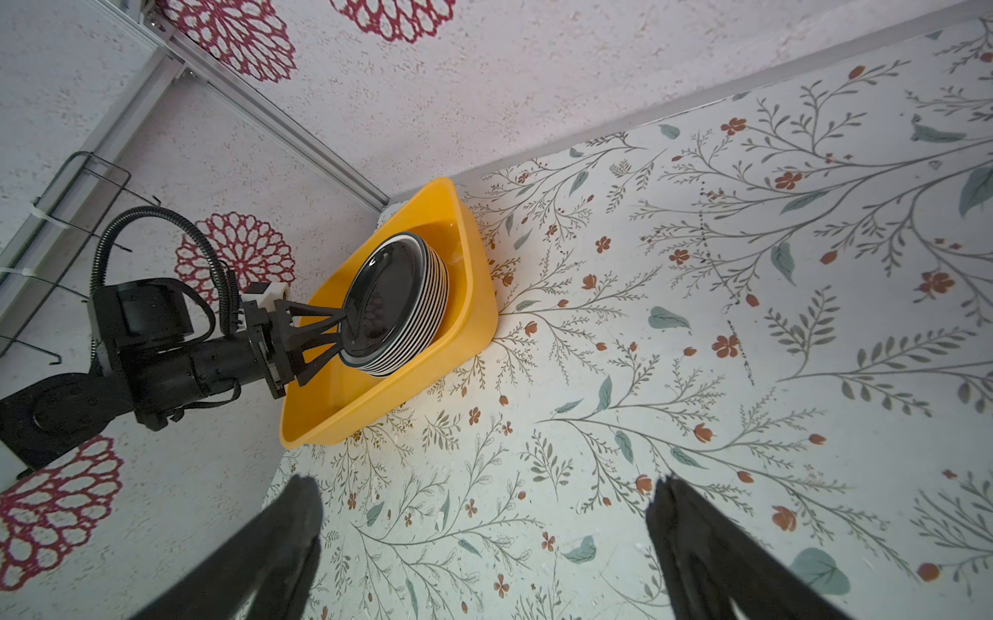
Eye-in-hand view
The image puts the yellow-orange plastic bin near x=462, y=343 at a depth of 14 inches.
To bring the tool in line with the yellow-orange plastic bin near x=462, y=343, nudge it left.
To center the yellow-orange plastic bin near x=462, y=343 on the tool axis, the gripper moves 1 inch to the left and 4 inches down.
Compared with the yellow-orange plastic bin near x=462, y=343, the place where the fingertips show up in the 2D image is lower.
